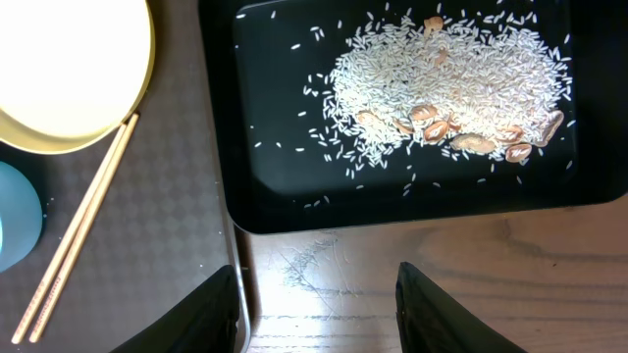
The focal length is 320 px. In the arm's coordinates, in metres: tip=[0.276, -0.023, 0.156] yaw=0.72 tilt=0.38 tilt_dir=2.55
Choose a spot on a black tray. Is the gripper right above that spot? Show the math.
Black tray: pixel (278, 179)
Where the gripper would land: (332, 206)
Offset right in the picture ≈ -0.045 m
Offset up in the picture ≈ 0.021 m
Picture right, in the arm's axes = (cos(yaw), sin(yaw)) = (cos(0.72), sin(0.72)) = (0.752, 0.659)
Picture up, in the arm's axes = (-sin(yaw), cos(yaw)) = (-0.659, 0.752)
Move = offset right × picture right + offset up × picture up = -0.045 × (0.752, 0.659) + 0.021 × (-0.659, 0.752) = (-0.048, -0.014) m
Target = tip + move = (0.276, -0.023) + (-0.048, -0.014) = (0.228, -0.037) m
Length of the move = √((-0.048)² + (-0.014)²) = 0.050 m
Lined up (within 0.02 m)? 0.050 ≥ 0.02, so no
